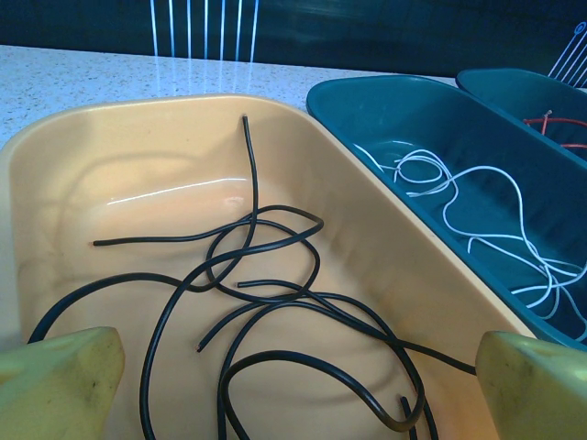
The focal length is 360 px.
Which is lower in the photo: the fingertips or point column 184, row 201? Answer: the fingertips
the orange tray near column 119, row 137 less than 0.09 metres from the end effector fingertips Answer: no
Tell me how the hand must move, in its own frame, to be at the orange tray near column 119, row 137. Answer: left by 0.101 metres / up by 0.024 metres / forward by 0.128 metres
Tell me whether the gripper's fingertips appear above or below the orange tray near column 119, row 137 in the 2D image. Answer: below
